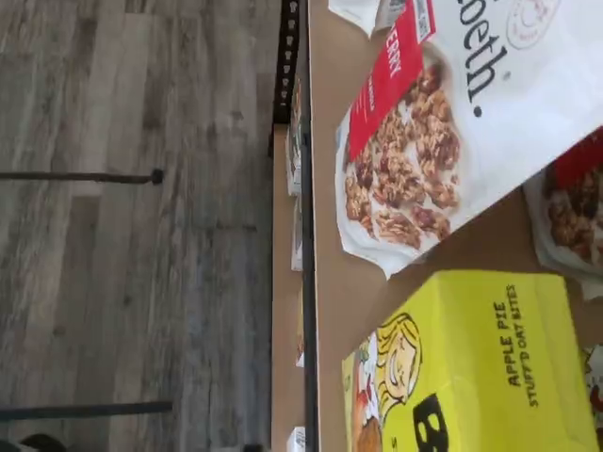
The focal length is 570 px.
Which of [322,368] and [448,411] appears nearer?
[448,411]

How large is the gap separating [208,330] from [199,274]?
115 mm

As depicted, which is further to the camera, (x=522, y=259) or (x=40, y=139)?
(x=40, y=139)

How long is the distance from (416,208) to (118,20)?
129.0cm

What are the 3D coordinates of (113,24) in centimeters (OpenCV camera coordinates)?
(-46.5, -50.4, 135.8)

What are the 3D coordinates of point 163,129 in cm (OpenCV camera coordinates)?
(-31.8, -23.3, 124.1)

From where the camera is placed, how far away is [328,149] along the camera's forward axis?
400 mm

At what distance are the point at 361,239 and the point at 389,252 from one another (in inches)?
0.73

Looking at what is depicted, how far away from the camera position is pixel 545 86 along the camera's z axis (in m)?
0.20

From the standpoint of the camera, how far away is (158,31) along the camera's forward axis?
4.459ft

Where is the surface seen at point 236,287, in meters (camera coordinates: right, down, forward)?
(-0.141, 0.100, 1.104)

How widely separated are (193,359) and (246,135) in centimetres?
50.4

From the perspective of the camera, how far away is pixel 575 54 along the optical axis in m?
0.19

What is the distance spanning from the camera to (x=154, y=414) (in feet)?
3.25

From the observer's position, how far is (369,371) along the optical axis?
0.27 m

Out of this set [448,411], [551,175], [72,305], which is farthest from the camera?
[72,305]

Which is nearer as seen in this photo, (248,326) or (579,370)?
(579,370)

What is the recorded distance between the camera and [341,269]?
36.2 cm

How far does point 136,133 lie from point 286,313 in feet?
1.75

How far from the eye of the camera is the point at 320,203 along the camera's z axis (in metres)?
0.38

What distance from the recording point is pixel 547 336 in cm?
19.2

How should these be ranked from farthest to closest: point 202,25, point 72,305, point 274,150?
point 202,25 > point 274,150 > point 72,305

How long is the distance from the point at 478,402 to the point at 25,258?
1.08m
